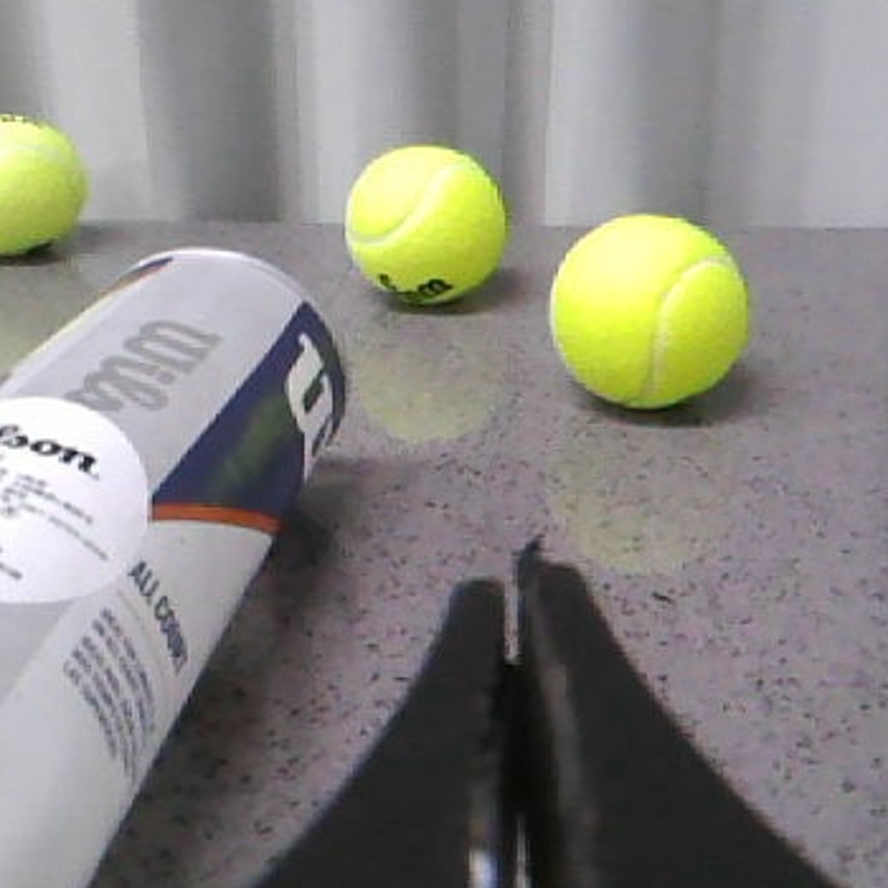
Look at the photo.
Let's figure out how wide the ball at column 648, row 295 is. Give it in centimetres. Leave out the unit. 6.6
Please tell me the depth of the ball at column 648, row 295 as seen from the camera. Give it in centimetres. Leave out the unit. 40.3
